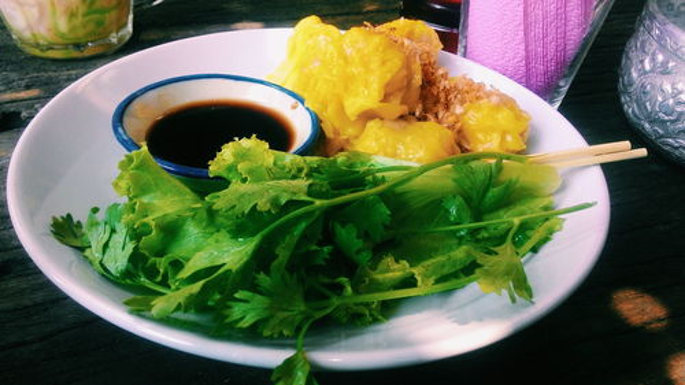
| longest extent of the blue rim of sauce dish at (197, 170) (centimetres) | 7.6 |
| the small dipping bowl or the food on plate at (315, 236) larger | food on plate |
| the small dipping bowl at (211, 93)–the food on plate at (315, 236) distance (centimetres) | 13.1 |
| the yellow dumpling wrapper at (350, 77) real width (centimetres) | 5.2 |
